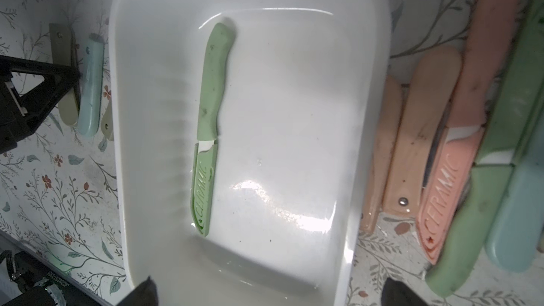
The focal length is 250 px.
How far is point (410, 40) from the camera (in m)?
0.153
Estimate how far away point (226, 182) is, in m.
0.222
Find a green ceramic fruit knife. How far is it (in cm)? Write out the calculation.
Pixel: (222, 36)
Opposite edges: (195, 226), (222, 23)
Span in the image = √((222 − 195)² + (226 − 23)²) = 205 px
Actual span ≈ 16.6 cm
Depth = focal length × actual span / span in the image = 250 × 16.6 / 205 = 20.2 cm
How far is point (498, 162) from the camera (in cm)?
14.3
